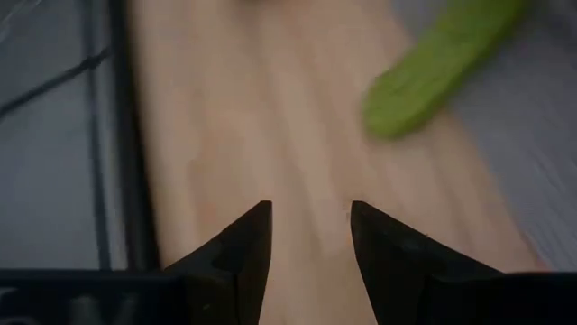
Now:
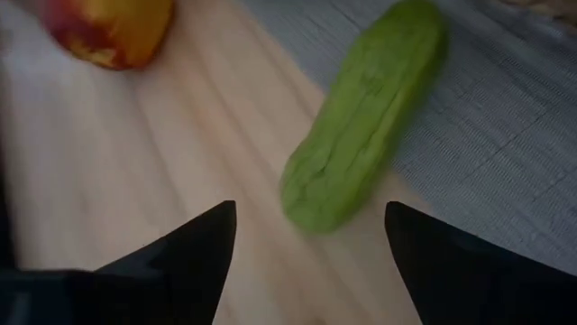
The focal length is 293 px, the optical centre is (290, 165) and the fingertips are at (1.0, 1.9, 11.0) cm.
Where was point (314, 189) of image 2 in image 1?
[387, 102]
